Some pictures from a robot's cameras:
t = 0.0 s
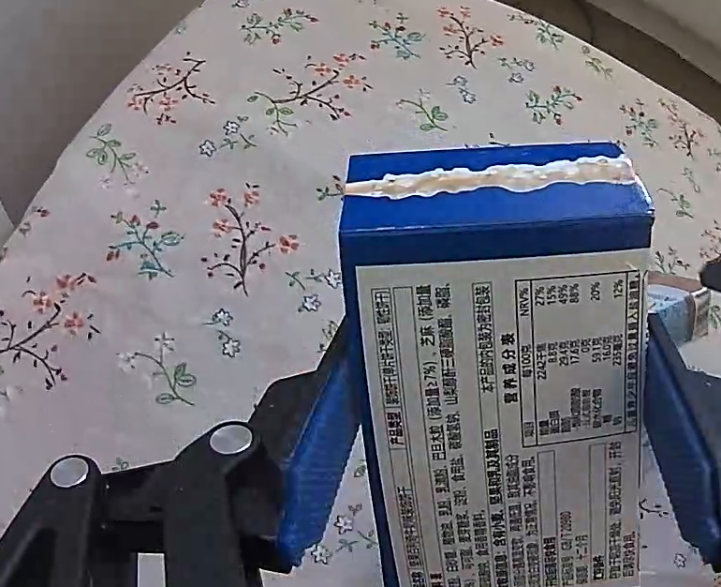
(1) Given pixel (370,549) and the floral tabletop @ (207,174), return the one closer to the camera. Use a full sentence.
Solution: For pixel (370,549) versus the floral tabletop @ (207,174), closer to the camera is pixel (370,549).
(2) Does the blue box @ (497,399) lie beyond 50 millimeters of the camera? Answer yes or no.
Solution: Yes
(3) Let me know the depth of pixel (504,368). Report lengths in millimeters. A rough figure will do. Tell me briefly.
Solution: Pixel (504,368) appears at a camera distance of 111 millimeters.
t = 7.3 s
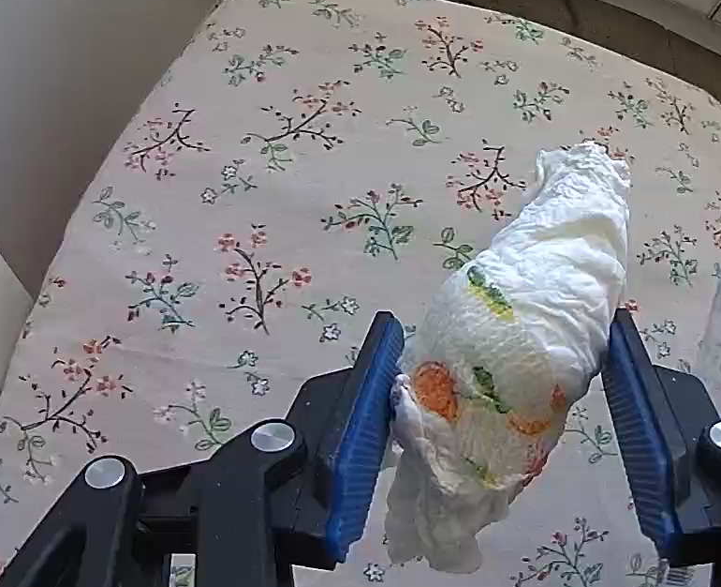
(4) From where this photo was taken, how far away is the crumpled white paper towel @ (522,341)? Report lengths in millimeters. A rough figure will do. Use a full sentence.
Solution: From the lens, the crumpled white paper towel @ (522,341) is about 96 millimeters away.
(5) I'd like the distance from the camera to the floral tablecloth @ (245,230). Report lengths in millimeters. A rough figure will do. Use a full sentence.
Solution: Looking through the camera, the floral tablecloth @ (245,230) is about 321 millimeters away.
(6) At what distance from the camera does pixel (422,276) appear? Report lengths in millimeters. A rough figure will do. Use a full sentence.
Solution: The estimated depth of pixel (422,276) from the camera is 326 millimeters.
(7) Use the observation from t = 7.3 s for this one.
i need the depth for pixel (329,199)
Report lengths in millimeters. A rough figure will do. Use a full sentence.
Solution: Seen from the camera, pixel (329,199) lies at a depth of 334 millimeters.
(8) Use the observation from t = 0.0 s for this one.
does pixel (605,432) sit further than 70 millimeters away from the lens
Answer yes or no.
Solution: Yes
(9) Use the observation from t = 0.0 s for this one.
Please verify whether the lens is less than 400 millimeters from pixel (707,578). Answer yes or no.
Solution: Yes
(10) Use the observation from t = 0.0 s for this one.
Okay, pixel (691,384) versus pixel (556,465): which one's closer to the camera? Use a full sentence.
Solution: Of pixel (691,384) and pixel (556,465), nearest the camera position is pixel (691,384).
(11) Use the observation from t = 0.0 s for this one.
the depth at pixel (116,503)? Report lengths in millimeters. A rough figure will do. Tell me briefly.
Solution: Along the camera's viewing axis, pixel (116,503) is 82 millimeters out.
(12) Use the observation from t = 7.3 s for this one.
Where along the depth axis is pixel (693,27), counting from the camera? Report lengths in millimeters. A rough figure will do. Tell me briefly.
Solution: The depth of pixel (693,27) is 893 millimeters.
